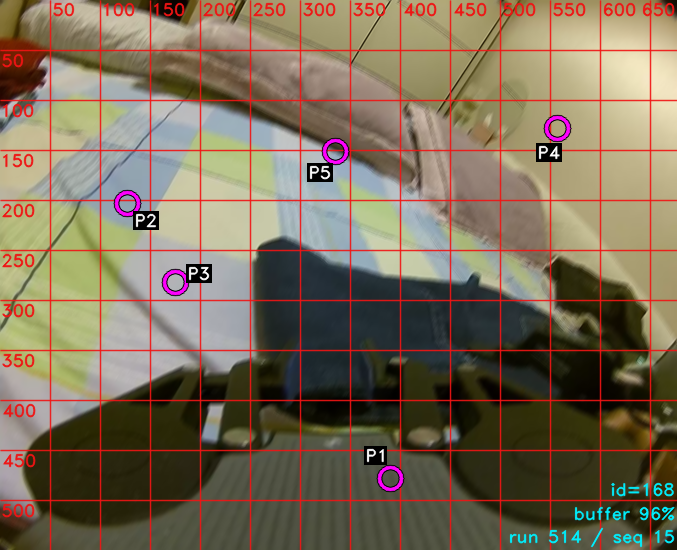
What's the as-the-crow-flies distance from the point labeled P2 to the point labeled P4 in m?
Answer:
1.991
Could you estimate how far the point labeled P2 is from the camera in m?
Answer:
0.265
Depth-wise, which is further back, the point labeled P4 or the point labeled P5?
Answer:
point labeled P4
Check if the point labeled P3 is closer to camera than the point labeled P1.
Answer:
No.
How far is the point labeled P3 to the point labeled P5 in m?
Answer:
0.602
